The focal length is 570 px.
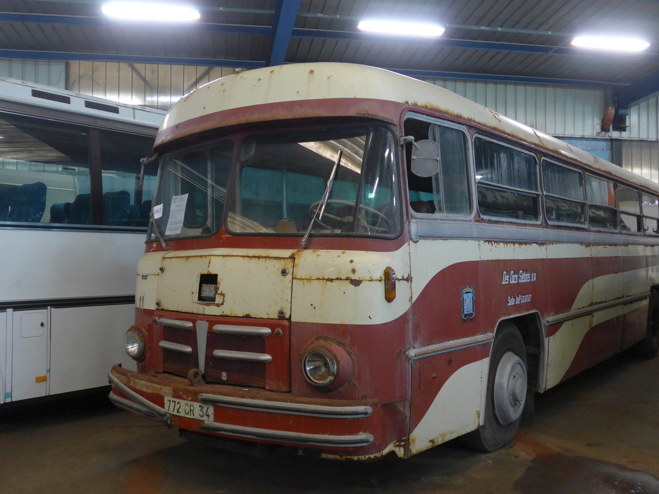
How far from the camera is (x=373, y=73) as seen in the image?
11.9 feet

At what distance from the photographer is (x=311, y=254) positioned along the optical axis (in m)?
3.44

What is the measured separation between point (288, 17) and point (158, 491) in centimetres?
830

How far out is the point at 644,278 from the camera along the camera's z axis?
8311 mm

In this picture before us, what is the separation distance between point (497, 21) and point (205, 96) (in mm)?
8962

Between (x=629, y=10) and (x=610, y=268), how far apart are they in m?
6.57

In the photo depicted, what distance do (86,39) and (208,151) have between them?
31.0 ft

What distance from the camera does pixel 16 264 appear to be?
5.24 metres

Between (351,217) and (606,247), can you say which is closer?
(351,217)

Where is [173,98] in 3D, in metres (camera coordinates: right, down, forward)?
(-3.60, -3.42, 13.25)

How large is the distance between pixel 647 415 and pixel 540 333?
184 centimetres

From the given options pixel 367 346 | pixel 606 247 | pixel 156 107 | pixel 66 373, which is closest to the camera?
pixel 367 346

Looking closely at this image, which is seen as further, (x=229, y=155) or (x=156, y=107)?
(x=156, y=107)

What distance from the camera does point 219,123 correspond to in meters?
3.98

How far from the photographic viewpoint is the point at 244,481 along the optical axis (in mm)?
4105

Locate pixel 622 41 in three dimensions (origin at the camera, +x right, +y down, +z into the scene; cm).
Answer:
(621, -434, 1194)

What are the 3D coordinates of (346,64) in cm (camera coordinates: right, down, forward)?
(11, -118, 370)

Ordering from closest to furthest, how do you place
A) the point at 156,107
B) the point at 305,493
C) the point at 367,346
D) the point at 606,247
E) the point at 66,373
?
the point at 367,346 → the point at 305,493 → the point at 66,373 → the point at 606,247 → the point at 156,107

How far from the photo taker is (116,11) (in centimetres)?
1034

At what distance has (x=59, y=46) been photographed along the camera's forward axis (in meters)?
12.3

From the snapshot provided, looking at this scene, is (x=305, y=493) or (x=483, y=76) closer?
(x=305, y=493)

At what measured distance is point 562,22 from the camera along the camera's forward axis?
11.4m

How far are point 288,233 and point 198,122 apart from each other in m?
1.18
